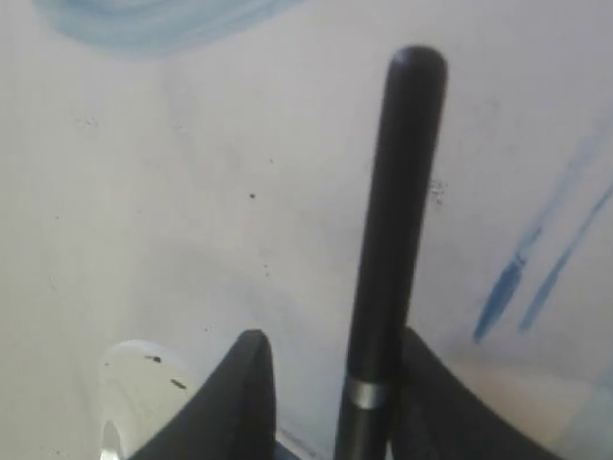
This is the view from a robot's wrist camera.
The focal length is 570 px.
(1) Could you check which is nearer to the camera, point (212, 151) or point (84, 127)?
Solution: Point (212, 151)
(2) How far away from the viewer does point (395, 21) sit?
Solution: 11.3 cm
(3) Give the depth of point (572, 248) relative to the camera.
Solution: 10.2 cm
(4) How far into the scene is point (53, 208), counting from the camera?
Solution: 23.5 cm
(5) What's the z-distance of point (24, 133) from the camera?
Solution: 23.4 cm
